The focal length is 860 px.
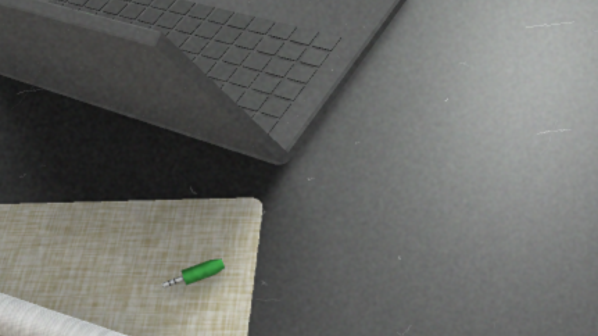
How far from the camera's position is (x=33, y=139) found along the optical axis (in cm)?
64.1

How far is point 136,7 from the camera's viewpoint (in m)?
0.717

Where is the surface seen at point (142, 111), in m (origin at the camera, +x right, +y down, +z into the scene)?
(-0.112, -0.040, 0.608)

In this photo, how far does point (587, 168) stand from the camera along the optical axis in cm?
56.1

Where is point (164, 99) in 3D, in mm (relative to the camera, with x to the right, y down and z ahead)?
(-84, -43, 532)

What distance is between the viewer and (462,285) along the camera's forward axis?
0.511 m

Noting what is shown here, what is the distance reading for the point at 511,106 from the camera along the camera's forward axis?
0.606 meters

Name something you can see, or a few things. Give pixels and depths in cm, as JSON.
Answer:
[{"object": "hammer", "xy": [52, 331], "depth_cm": 48.6}, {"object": "plug", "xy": [197, 272], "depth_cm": 52.4}]

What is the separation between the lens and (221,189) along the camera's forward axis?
584 millimetres

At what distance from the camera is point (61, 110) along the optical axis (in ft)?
2.164

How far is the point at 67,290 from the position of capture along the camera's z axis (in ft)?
1.759
